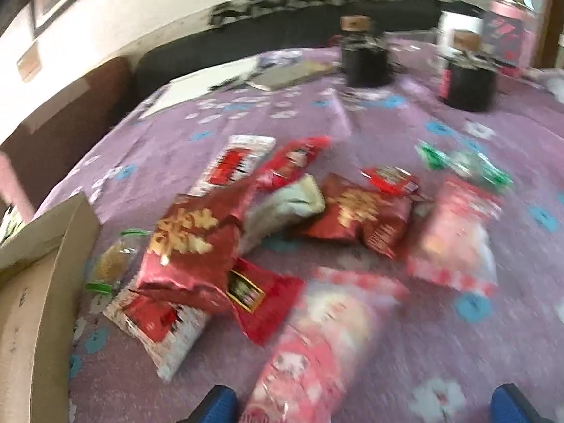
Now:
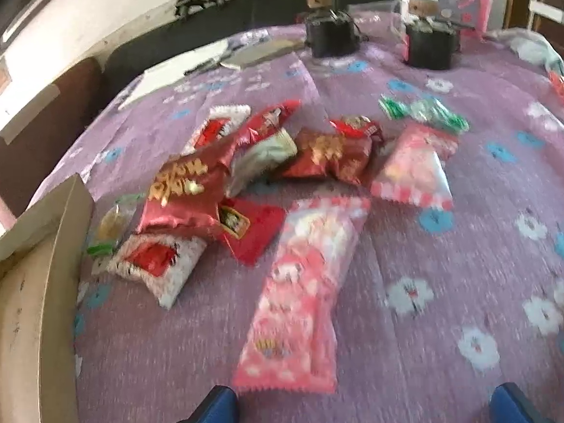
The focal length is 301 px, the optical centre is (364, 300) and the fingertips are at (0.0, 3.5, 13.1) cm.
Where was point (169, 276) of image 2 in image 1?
[169, 344]
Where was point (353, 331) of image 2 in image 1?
out of view
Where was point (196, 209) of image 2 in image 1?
[200, 274]
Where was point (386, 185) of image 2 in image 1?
[424, 263]
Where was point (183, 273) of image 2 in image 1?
[184, 344]
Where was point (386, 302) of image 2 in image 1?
[412, 407]
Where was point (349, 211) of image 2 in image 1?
[375, 295]
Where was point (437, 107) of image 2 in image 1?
[480, 161]
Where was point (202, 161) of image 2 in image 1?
[211, 212]
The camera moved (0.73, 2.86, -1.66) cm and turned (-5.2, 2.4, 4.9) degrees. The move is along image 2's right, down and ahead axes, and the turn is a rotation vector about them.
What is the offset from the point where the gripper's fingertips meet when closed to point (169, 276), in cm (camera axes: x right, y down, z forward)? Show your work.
Match in image 1: (169, 344)
Lens distortion: too large to triangulate
Depth by eye ≈ 12.7 cm
Right of the camera ≈ -9.8 cm
Down from the camera ≈ -1.2 cm
From the fingertips = (right, down, depth) − fingertips = (-9.8, -1.2, 12.7) − (0.0, 3.5, 13.1) = (-9.8, -4.7, -0.4) cm
Between the fingers? no
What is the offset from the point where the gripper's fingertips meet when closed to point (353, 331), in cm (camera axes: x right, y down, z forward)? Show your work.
Match in image 1: out of view, so can't triangulate
Depth by eye ≈ 12.4 cm
Right of the camera = (x − centre x) × depth ÷ focal length = (353 − 364) × 12.4 ÷ 301 = -0.5 cm
Down from the camera = (y − centre y) × depth ÷ focal length = (331 − 300) × 12.4 ÷ 301 = 1.3 cm
From the fingertips = (right, down, depth) − fingertips = (-0.5, 1.3, 12.4) − (0.0, 3.5, 13.1) = (-0.5, -2.2, -0.7) cm
Between the fingers? no
